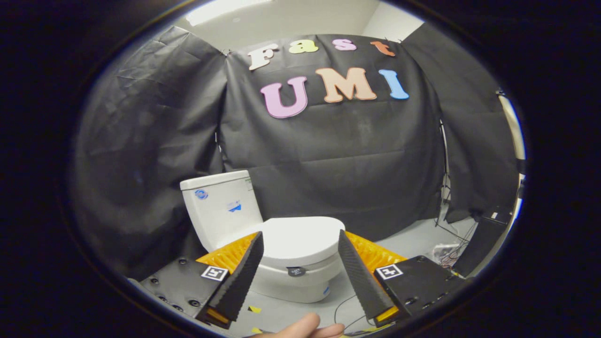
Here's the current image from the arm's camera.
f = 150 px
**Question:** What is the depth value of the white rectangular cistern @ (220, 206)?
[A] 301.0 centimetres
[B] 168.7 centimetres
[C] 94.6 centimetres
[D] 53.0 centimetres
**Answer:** [D] 53.0 centimetres

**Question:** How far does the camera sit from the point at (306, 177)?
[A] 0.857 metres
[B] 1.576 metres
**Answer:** [A] 0.857 metres

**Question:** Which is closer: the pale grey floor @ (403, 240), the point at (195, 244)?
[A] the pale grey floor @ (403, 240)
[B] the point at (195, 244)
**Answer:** [B] the point at (195, 244)

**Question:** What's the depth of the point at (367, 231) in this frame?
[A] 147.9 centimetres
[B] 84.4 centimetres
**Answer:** [B] 84.4 centimetres

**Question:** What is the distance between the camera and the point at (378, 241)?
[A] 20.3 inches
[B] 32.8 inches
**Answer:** [B] 32.8 inches

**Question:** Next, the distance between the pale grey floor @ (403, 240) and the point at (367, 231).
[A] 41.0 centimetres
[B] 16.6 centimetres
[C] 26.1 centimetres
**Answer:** [C] 26.1 centimetres

